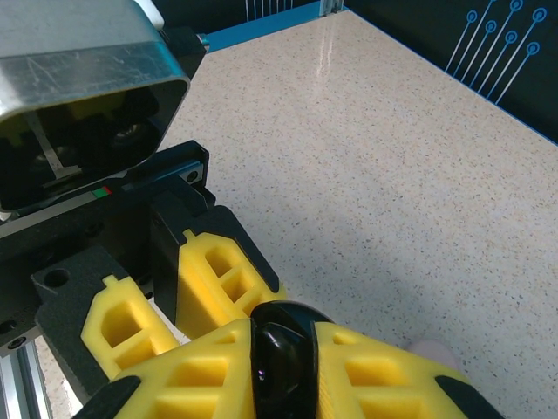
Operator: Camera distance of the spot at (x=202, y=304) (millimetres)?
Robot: 120 mm
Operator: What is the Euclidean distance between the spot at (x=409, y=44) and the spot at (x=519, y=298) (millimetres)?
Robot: 527 mm
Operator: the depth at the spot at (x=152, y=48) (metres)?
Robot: 0.071 m
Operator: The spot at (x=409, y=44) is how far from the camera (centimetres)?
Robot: 67.2 cm
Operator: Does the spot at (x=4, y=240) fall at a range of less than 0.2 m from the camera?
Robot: yes
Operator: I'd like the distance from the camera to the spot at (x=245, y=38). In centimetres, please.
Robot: 66.7 cm
